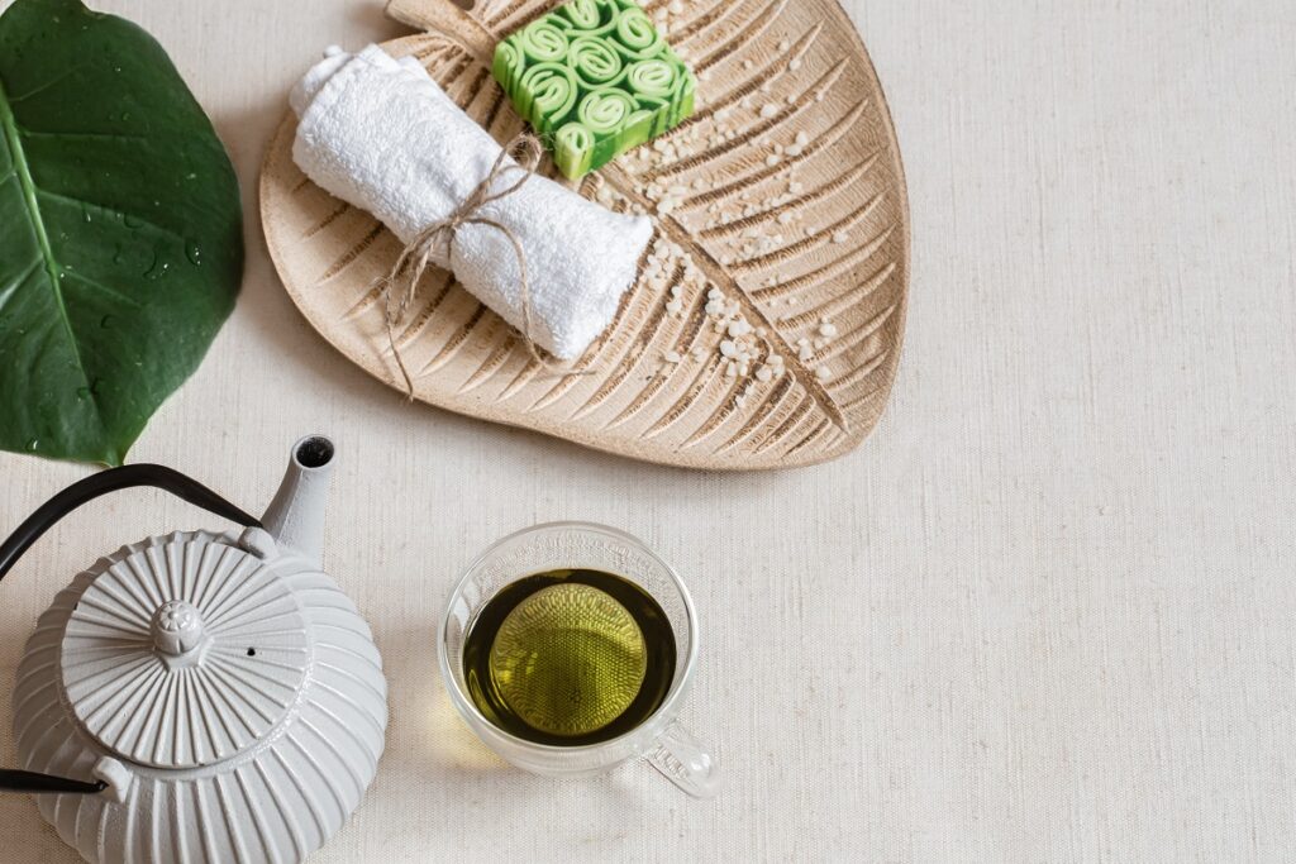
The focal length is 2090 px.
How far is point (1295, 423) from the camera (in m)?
0.810
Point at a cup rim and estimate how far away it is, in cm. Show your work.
Position in the image: (582, 748)
Endpoints: (437, 647), (696, 636)
Size in the image = sqrt((696 - 437)^2 + (647 - 636)^2) = 259 px
Physical size: about 8.8 cm
Depth = focal length * physical size / size in the image = 2090 * 8.8 / 259 = 71.0 cm
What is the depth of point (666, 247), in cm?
80.8
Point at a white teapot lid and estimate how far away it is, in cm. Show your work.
Position in the image: (184, 652)
Endpoints: (67, 696), (301, 610)
Size in the image = sqrt((301 - 67)^2 + (696 - 610)^2) = 249 px
Physical size: about 7.7 cm
Depth = focal length * physical size / size in the image = 2090 * 7.7 / 249 = 64.6 cm
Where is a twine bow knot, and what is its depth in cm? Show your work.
Position in the image: (446, 233)
Endpoints: (396, 363), (532, 135)
Size in the image = sqrt((532 - 396)^2 + (363 - 135)^2) = 265 px
Physical size: about 10.0 cm
Depth = focal length * physical size / size in the image = 2090 * 10.0 / 265 = 78.9 cm
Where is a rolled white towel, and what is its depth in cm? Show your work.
Position in the image: (439, 170)
Endpoints: (303, 79), (615, 310)
Size in the image = sqrt((615 - 303)^2 + (310 - 79)^2) = 388 px
Physical size: about 14.5 cm
Depth = focal length * physical size / size in the image = 2090 * 14.5 / 388 = 78.1 cm
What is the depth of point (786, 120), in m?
0.823
